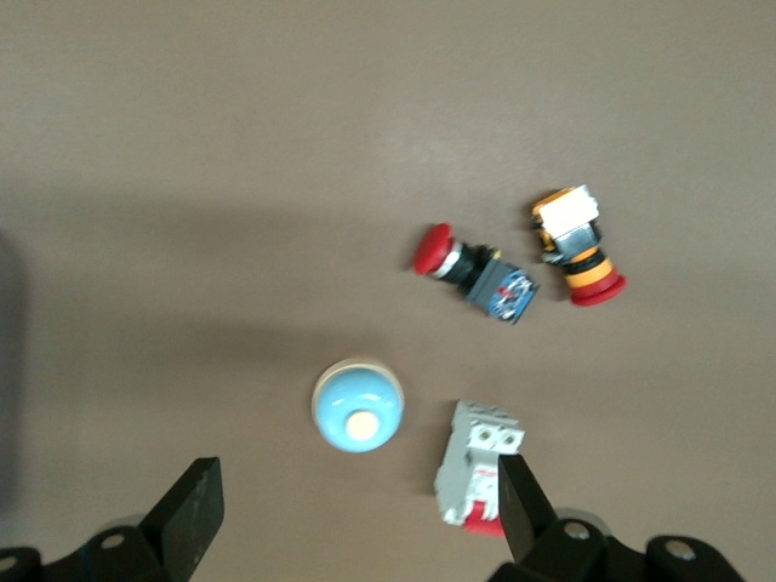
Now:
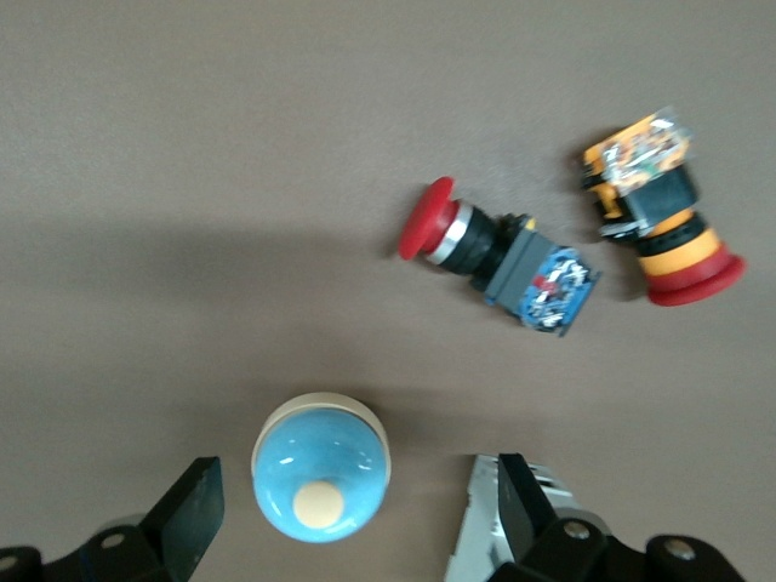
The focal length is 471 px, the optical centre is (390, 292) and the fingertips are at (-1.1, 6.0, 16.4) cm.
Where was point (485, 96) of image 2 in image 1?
[470, 167]
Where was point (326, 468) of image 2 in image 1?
[365, 406]
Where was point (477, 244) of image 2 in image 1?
[464, 267]
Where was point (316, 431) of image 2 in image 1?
[357, 383]
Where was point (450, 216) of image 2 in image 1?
[448, 248]
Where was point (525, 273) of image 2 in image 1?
[493, 285]
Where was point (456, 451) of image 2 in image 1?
[445, 397]
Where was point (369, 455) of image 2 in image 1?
[391, 398]
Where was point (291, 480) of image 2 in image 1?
[342, 413]
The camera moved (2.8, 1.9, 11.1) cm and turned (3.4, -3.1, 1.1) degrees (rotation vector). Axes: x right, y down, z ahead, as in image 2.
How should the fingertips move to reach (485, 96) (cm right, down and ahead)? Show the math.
In image 1: (470, 167)
Lens distortion: small
Without the rotation = (470, 167) rotated by (-3.4, 3.1, -1.1) degrees = (493, 194)
Disparity in y = 194 - 96 = 98 px
Pixels from centre = 194 - 292 = -98 px
Depth = (focal length * move down - pixels from centre * move ahead) / disparity = (471 * 1.9 - (-98) * 11.1) / 98 = (894.9 - (-1087.8)) / 98 = 1982.7 / 98 = 20.2 cm
Right of the camera = (x - centre x) * depth / focal length = (485 - 390) * 20.2 / 471 = 4.1 cm
Down from the camera = (y - centre y) * depth / focal length = (96 - 292) * 20.2 / 471 = -8.4 cm
From the fingertips = (right, down, depth) - fingertips = (4.1, -8.4, 20.2) - (-1.1, 6.0, 16.4) = (5.2, -14.4, 3.8) cm
Would the fingertips close on that exact spot? no
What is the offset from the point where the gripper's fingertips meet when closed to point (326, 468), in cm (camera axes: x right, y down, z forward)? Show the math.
In image 1: (365, 406)
Lens distortion: small
Without the rotation = (365, 406) rotated by (-3.4, 3.1, -1.1) degrees = (393, 436)
Disparity in x = 393 - 326 = 67 px
Pixels from centre = 393 - 390 = 3 px
Depth = (focal length * move right - pixels from centre * move ahead) / disparity = (471 * 2.8 - 3 * 11.1) / 67 = (1318.8 - 33.3) / 67 = 1285.5 / 67 = 19.2 cm
Right of the camera = (x - centre x) * depth / focal length = (326 - 390) * 19.2 / 471 = -2.6 cm
Down from the camera = (y - centre y) * depth / focal length = (468 - 292) * 19.2 / 471 = 7.2 cm
From the fingertips = (right, down, depth) - fingertips = (-2.6, 7.2, 19.2) - (-1.1, 6.0, 16.4) = (-1.5, 1.2, 2.8) cm
Would the fingertips close on that exact spot? no
